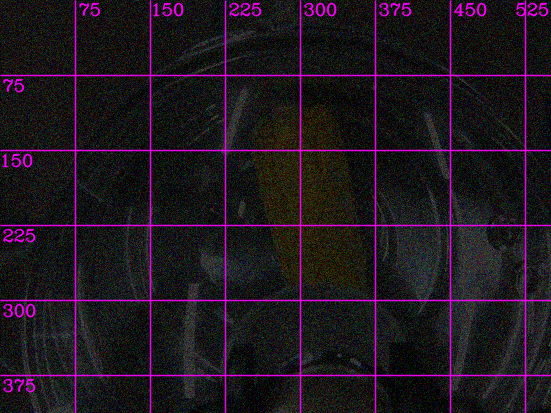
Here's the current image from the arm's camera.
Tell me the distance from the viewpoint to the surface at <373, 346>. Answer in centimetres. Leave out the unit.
15.5
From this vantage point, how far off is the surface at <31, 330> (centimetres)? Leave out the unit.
19.1
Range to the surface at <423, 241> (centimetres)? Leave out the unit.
27.4
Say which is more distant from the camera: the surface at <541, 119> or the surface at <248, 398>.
surface at <541, 119>
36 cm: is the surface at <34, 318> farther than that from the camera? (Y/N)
N.
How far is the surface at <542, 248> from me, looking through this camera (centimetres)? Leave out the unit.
19.6
